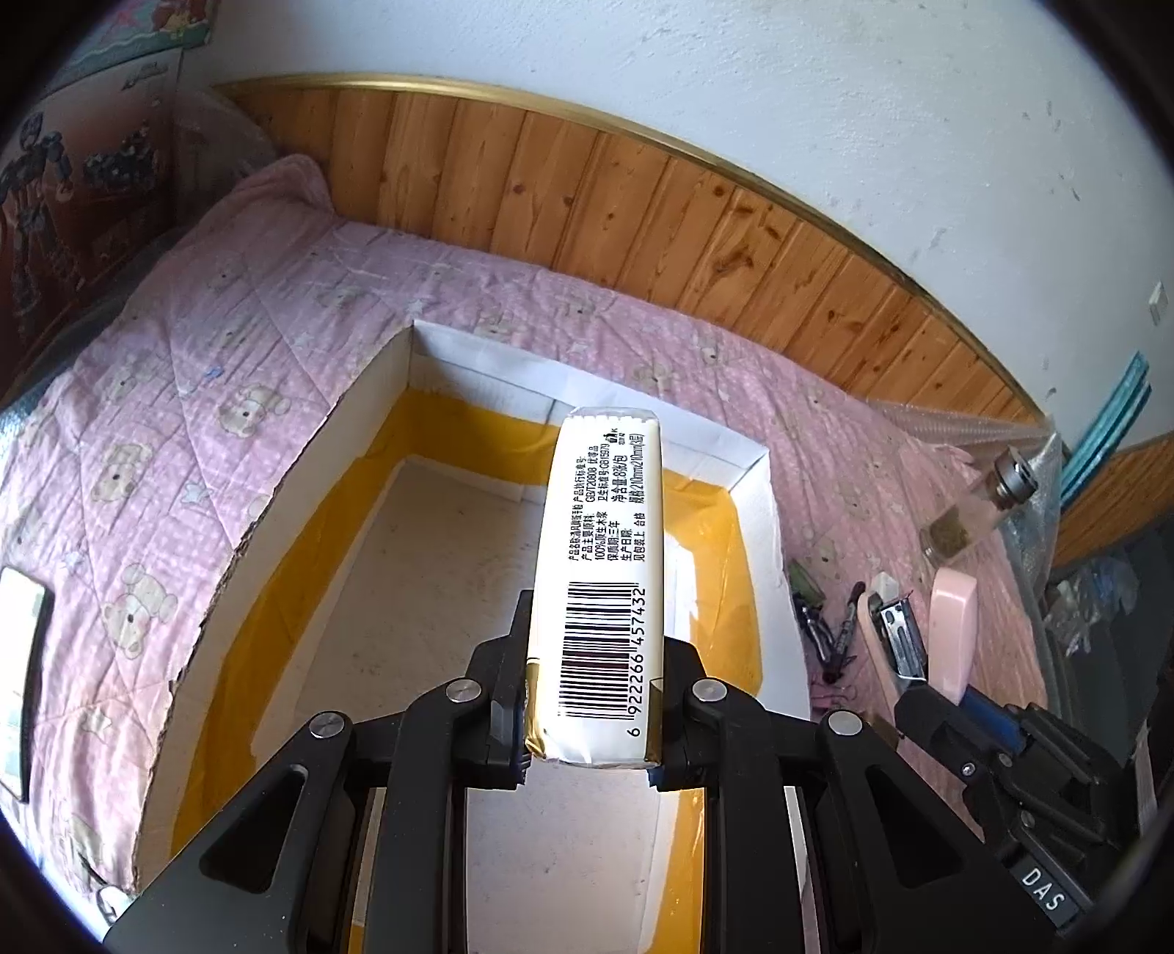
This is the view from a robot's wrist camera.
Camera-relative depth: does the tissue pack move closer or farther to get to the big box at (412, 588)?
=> farther
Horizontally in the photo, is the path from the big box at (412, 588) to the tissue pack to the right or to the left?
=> right
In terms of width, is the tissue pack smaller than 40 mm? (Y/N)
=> Y
